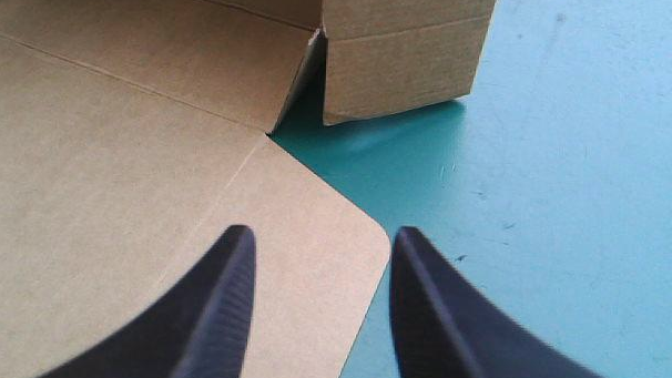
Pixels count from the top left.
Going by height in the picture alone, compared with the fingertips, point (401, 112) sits higher.
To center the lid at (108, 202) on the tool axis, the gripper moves 116 mm to the left and 75 mm down.
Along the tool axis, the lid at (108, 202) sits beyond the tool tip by 163 mm.
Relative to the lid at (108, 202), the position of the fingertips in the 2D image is lower.
